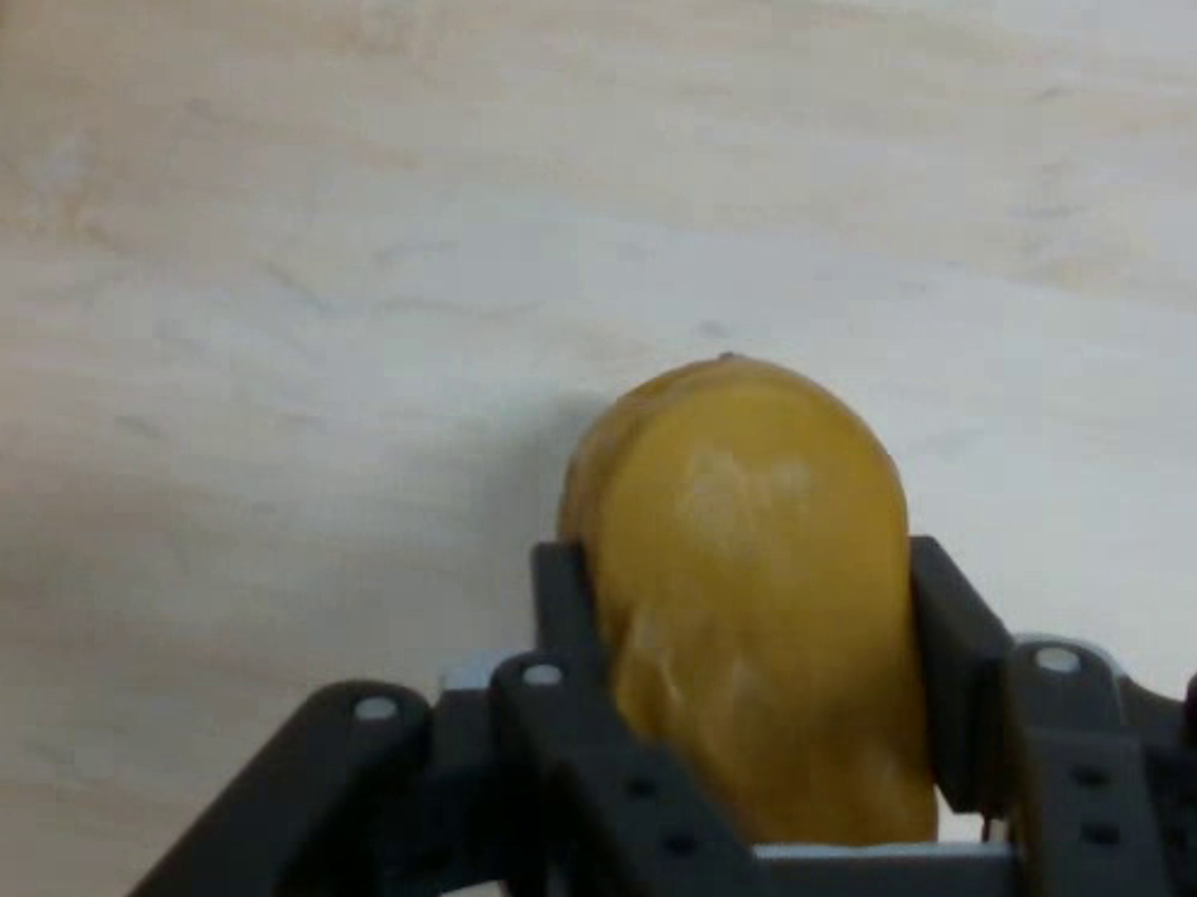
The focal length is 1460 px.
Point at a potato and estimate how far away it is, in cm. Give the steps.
Position in the image: (753, 600)
Opposite edges: (598, 622), (910, 590)
Size in the image = √((910 - 598)² + (622 - 590)²) = 314 px
Actual size ≈ 3.7 cm
Distance from the camera = focal length · actual size / size in the image = 1460 · 3.7 / 314 = 17.2 cm
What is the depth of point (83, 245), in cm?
29.0
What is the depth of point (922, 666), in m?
0.17
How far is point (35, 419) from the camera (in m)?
0.28
